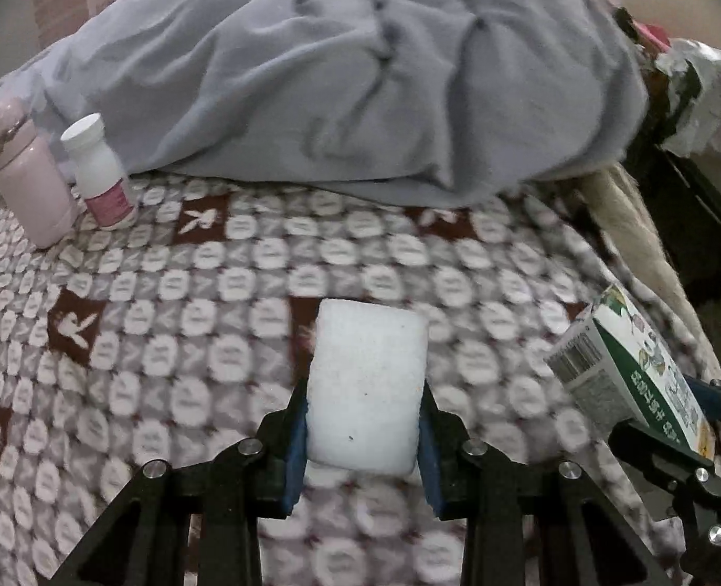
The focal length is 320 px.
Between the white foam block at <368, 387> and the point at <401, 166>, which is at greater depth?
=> point at <401, 166>
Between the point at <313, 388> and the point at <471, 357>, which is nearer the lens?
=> point at <313, 388>
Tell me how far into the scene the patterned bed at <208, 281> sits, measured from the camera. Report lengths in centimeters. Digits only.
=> 20.8
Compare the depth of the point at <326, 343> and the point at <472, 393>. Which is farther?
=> point at <472, 393>
